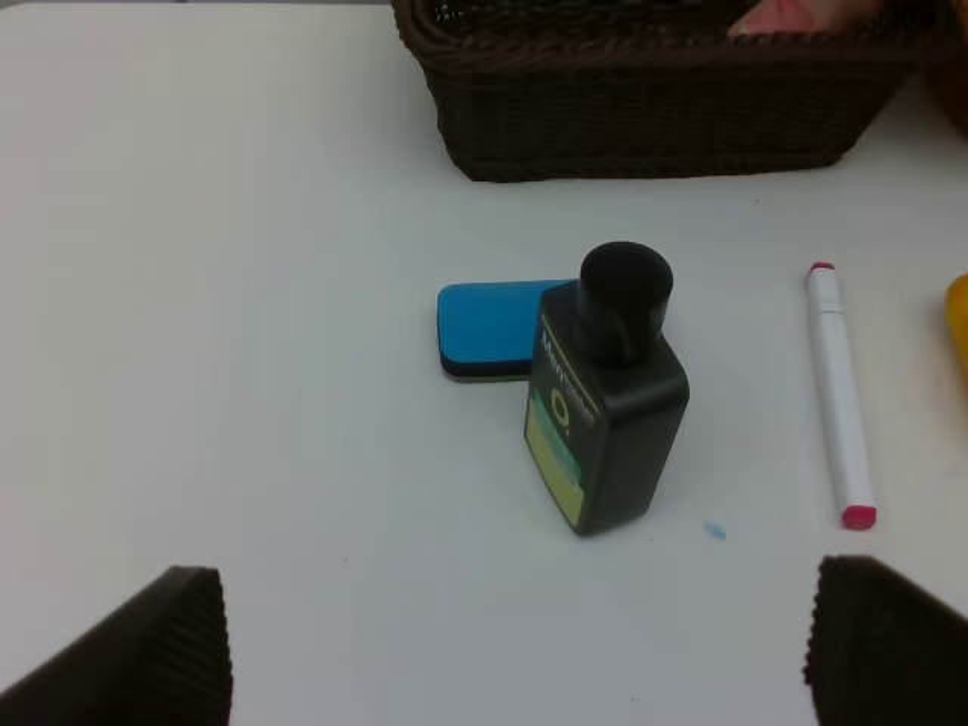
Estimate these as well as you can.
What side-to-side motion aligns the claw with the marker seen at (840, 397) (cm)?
16.2 centimetres to the right.
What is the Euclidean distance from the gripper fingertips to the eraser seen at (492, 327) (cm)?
About 32.5 centimetres.
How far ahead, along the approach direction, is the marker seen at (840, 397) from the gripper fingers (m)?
About 0.292 metres.
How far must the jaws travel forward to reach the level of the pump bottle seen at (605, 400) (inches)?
About 7.5 inches.
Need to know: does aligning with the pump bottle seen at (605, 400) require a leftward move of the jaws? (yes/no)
No.
